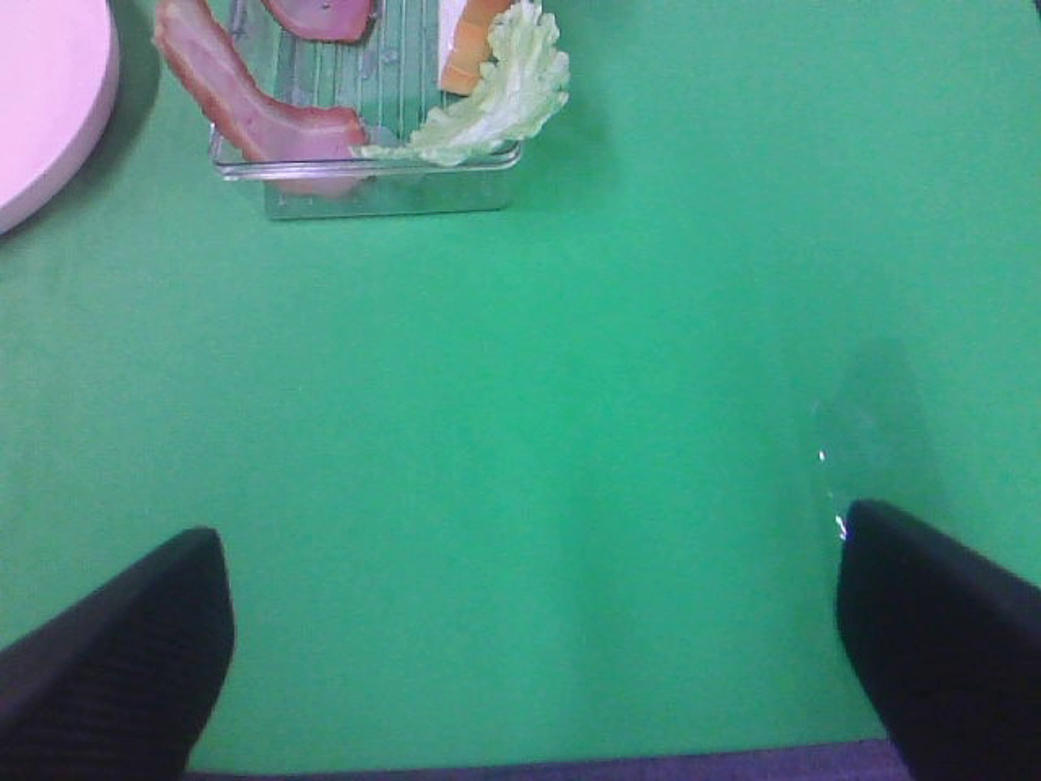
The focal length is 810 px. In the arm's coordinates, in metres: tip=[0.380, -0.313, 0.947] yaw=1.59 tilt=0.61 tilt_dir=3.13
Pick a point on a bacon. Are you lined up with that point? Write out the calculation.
Bacon: at (331, 28)
Where the gripper would land if lowered straight down: (495, 563)
Offset right in the image ≈ -0.084 m
Offset up in the image ≈ 0.265 m
Image right, in the arm's axes = (cos(yaw), sin(yaw)) = (cos(1.59), sin(1.59)) = (-0.019, 1.000)
Image up, in the arm's axes = (-sin(yaw), cos(yaw)) = (-1.000, -0.019)
Move = offset right × image right + offset up × image up = -0.084 × (-0.019, 1.000) + 0.265 × (-1.000, -0.019) = (-0.263, -0.089) m
Goal = tip + move = (0.380, -0.313) + (-0.263, -0.089) = (0.117, -0.402) m
Length of the move = √((-0.263)² + (-0.089)²) = 0.278 m
Lined up (within 0.02 m)? 0.278 ≥ 0.02, so no
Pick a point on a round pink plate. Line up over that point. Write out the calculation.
Round pink plate: at (59, 47)
Where the gripper would land if lowered straight down: (495, 563)
Offset right in the image ≈ -0.209 m
Offset up in the image ≈ 0.241 m
Image right, in the arm's axes = (cos(yaw), sin(yaw)) = (cos(1.59), sin(1.59)) = (-0.019, 1.000)
Image up, in the arm's axes = (-sin(yaw), cos(yaw)) = (-1.000, -0.019)
Move = offset right × image right + offset up × image up = -0.209 × (-0.019, 1.000) + 0.241 × (-1.000, -0.019) = (-0.237, -0.214) m
Goal = tip + move = (0.380, -0.313) + (-0.237, -0.214) = (0.143, -0.527) m
Length of the move = √((-0.237)² + (-0.214)²) = 0.319 m
Lined up to begin with (within 0.02 m)? 0.319 ≥ 0.02, so no
